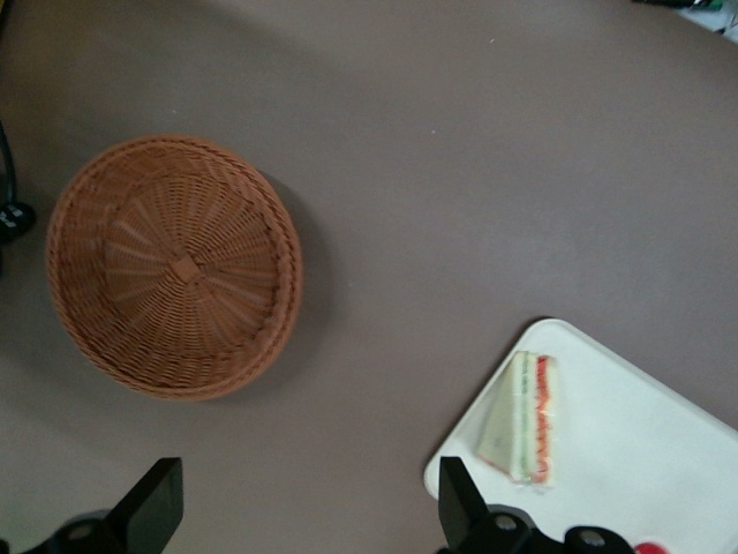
1. What's the range from the camera to pixel x=637, y=252 in inches? Just the number.
19.3
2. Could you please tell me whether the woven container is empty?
Yes, it's empty.
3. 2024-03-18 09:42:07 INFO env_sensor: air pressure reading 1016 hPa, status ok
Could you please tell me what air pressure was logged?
1016 hPa
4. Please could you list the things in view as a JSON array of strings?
["round wicker basket", "white board or tray", "wedge-shaped sandwich", "black gripper fingers", "partly visible red object", "black cable with a black end"]
5. Distance of pixel x=718, y=522 relative to the round reddish-brown basket at x=174, y=266 in inches? Just the number.
27.6
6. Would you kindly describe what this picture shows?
A round brown wicker basket and a white board or tray holding a wedge-shaped sandwich rest on a plain grey-brown surface, with black gripper fingers at the bottom edge.
